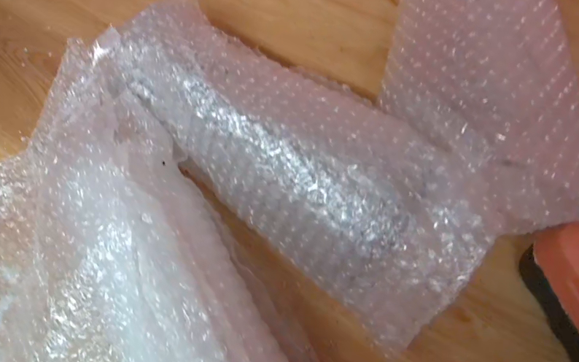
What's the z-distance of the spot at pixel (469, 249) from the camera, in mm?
310 mm
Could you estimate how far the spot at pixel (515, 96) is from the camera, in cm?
34.0 cm
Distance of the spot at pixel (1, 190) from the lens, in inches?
14.4 in
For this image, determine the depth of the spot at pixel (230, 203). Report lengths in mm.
363 mm
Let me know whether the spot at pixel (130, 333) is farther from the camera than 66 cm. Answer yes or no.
no
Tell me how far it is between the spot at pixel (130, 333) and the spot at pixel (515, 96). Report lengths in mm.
259 mm
